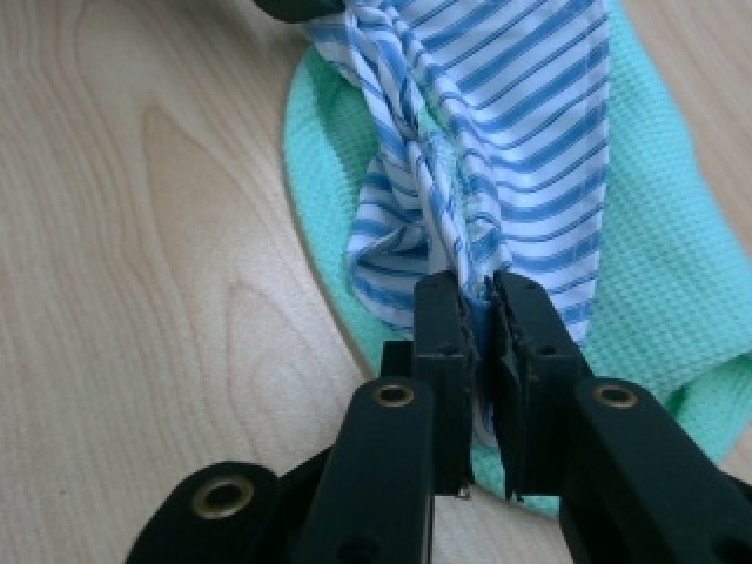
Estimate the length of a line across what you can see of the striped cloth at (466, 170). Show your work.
Actual size ~ 5.8 cm
Edge pixels: (367, 170), (607, 170)
Size in the image = 607 - 367 = 240 px
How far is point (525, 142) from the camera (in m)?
0.135
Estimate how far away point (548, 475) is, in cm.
7.6
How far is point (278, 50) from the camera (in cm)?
15.6
